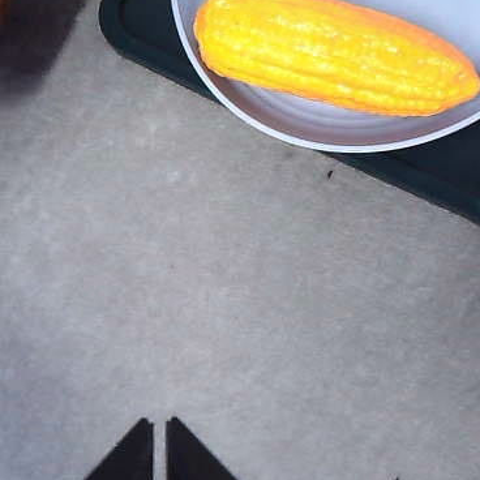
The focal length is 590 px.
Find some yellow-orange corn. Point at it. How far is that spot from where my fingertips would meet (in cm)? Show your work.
Where the fingertips would meet: at (161, 435), depth ≈ 12.3 cm
Yellow-orange corn: at (271, 35), depth ≈ 28.4 cm
Ahead = object depth − fingertip depth = 28.4 − 12.3 = 16.1 cm
Right of the fingertips ≈ 5.4 cm
Down from the fingertips ≈ -15.4 cm
Total distance = √(ahead² + right² + down²) = √(16.1² + 5.4² + (-15.4)²) = 22.9 cm
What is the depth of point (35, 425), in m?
0.355
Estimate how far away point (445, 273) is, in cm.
30.3
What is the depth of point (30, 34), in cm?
36.6
